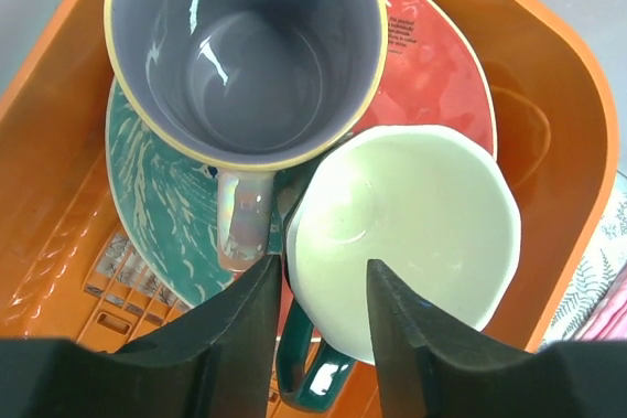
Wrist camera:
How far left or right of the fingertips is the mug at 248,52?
Looks like 0.042 m left.
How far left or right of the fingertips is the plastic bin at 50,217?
Looks like 0.167 m left.
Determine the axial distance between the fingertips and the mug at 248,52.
That'd be 0.137 m.
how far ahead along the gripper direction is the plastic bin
Close to 0.082 m.
